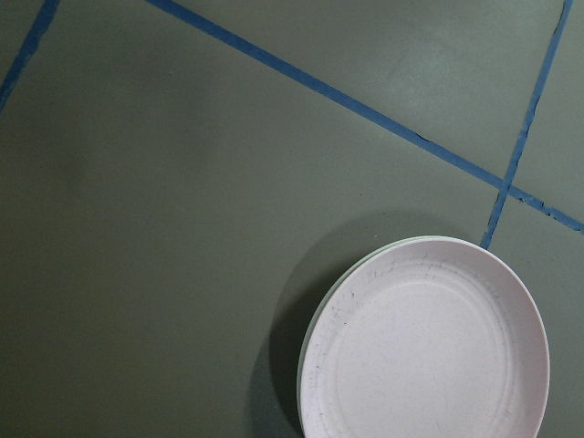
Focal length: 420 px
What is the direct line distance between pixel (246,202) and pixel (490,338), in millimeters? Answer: 250 millimeters.
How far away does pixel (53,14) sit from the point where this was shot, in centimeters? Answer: 29.8 centimeters.
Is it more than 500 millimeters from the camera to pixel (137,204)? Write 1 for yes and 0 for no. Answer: 0
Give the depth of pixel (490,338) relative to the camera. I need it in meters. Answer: 0.380 meters.
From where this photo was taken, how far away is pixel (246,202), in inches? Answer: 13.1 inches.
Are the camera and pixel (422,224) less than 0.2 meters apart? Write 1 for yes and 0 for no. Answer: 0
